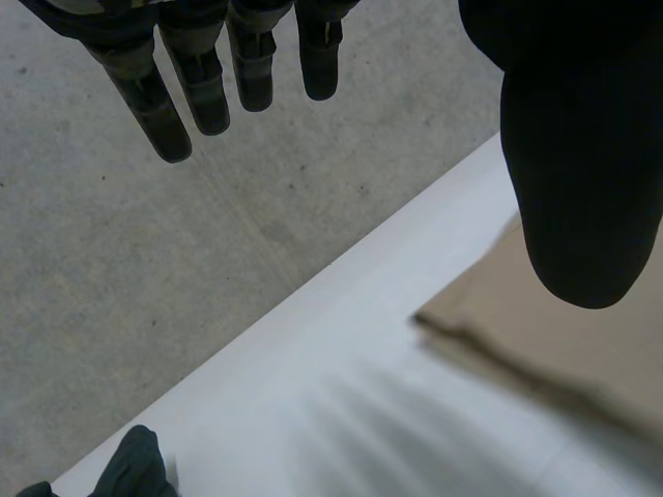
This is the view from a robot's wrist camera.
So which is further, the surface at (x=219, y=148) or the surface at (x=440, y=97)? The surface at (x=440, y=97).
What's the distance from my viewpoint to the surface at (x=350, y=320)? Roughly 45.6 centimetres.
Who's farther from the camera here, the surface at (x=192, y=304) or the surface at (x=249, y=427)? The surface at (x=192, y=304).
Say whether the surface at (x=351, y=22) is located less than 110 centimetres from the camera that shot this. Yes.
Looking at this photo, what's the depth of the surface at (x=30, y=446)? Roughly 56.8 centimetres.
